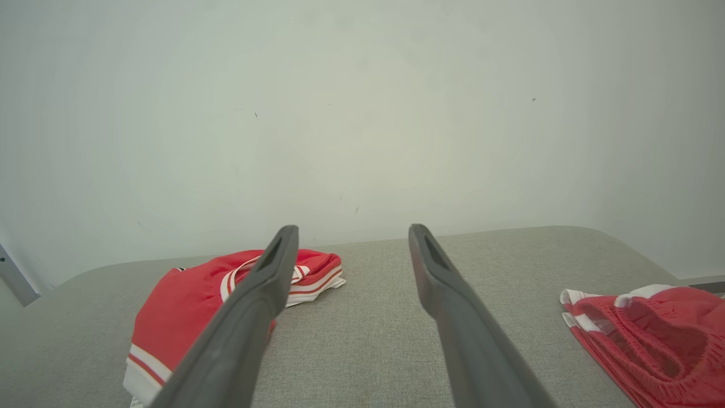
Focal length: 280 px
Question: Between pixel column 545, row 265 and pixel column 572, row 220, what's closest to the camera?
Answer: Pixel column 545, row 265

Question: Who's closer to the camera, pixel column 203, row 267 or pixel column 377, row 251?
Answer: Pixel column 203, row 267

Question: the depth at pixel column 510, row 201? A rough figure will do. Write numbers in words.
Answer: Fifty-nine centimetres

